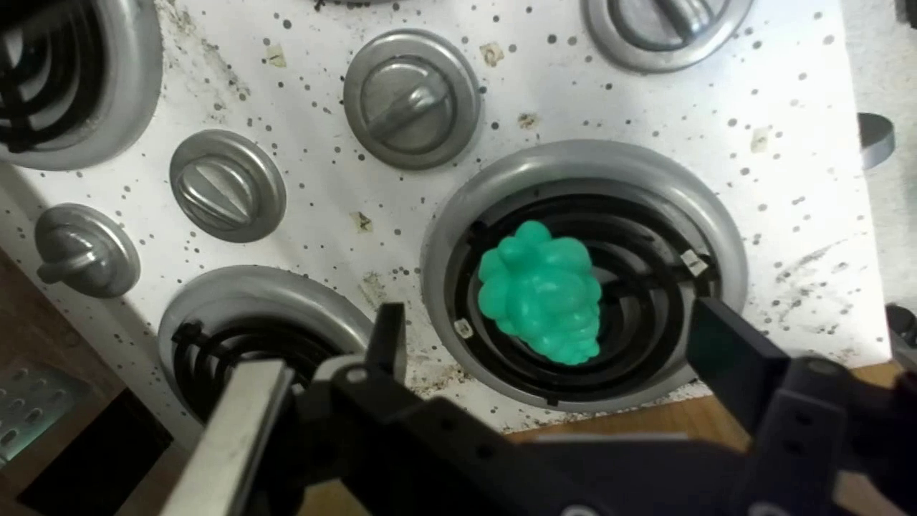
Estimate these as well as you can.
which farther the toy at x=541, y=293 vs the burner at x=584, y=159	The burner
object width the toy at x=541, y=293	4 cm
